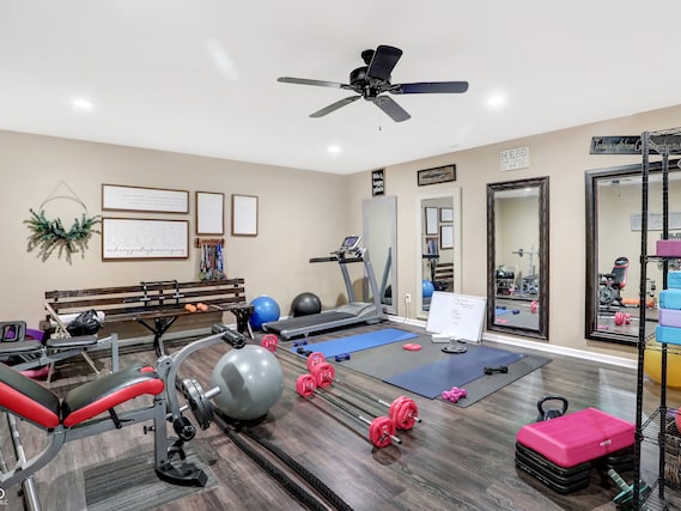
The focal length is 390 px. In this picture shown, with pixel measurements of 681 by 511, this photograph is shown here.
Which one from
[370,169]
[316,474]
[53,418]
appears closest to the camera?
[53,418]

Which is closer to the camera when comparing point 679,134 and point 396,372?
point 679,134

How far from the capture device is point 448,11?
7.18 ft

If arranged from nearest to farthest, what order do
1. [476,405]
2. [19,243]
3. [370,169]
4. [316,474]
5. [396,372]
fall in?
[316,474] < [476,405] < [396,372] < [19,243] < [370,169]

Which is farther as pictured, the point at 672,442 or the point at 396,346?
the point at 396,346

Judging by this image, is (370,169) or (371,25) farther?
(370,169)

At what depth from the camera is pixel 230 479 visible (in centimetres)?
225

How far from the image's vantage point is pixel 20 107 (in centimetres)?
372

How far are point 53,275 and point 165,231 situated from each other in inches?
52.9

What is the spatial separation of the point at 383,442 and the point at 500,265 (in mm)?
3582

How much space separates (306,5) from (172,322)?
4.16 meters

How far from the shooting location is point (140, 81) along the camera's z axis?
3.15 metres

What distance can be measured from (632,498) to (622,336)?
103 inches

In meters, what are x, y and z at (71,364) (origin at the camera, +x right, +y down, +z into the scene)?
(-3.01, 1.22, 4.45)

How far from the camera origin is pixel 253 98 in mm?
3496

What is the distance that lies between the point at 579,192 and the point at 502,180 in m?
0.95

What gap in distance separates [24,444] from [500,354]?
4.29 meters

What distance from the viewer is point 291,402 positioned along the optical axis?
325 centimetres

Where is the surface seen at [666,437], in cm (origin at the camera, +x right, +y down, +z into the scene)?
(161, 90, 186)

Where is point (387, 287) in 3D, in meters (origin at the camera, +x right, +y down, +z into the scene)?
(0.83, 0.57, 6.79)

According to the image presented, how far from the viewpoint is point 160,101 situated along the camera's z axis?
3.56 meters

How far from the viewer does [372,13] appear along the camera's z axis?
7.28 feet

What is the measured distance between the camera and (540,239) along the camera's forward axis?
4.62 metres
